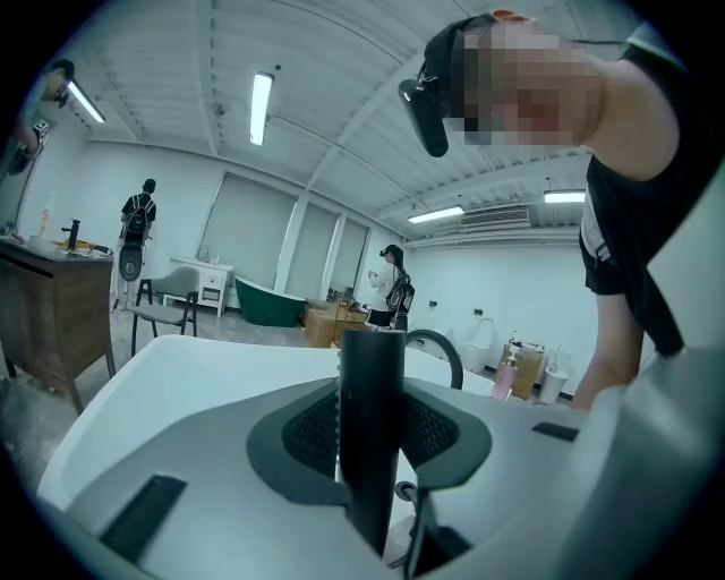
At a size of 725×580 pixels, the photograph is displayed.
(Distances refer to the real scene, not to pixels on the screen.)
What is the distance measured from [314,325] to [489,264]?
3.608 m

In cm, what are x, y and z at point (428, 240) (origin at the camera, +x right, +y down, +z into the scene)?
(161.7, -132.2, 415.1)

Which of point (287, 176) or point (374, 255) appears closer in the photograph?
point (287, 176)

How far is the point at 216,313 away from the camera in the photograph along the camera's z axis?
2.408 metres

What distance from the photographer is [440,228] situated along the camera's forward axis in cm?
397.7

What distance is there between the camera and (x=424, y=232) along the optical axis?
4.499m

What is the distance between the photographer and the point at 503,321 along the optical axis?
9.020 ft

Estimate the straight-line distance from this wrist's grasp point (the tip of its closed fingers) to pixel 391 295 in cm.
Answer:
174.0

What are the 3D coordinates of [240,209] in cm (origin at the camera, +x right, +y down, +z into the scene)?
(-245.7, -164.0, 274.1)

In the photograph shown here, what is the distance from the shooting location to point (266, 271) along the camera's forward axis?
10.522 feet

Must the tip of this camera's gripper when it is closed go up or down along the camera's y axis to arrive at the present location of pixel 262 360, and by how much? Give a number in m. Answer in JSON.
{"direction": "down", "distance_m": 0.236}

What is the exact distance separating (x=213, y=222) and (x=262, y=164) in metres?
1.436

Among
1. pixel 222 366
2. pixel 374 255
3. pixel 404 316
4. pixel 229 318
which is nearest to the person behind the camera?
pixel 222 366

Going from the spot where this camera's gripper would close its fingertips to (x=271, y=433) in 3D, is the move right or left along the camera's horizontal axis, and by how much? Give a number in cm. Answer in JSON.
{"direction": "left", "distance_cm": 5.0}

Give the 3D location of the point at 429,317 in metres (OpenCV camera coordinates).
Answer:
(1.620, 0.648, 4.149)

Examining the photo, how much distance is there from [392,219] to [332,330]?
3.230 m

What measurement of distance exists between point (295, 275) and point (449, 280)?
356.0 centimetres

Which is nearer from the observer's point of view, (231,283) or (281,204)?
(231,283)

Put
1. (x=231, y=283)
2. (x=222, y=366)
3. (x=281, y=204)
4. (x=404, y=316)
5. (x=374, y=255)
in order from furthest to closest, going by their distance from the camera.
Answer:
(x=374, y=255) → (x=281, y=204) → (x=231, y=283) → (x=404, y=316) → (x=222, y=366)

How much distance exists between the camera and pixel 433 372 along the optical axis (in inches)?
36.33

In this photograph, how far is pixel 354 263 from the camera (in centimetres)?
425.2

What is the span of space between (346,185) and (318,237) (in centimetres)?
128.5

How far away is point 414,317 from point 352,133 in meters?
4.192

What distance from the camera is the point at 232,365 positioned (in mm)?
555

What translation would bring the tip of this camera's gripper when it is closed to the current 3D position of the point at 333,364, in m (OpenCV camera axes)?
(-0.167, 0.306, 0.699)

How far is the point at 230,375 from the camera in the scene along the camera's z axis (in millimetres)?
542

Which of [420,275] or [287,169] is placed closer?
[287,169]
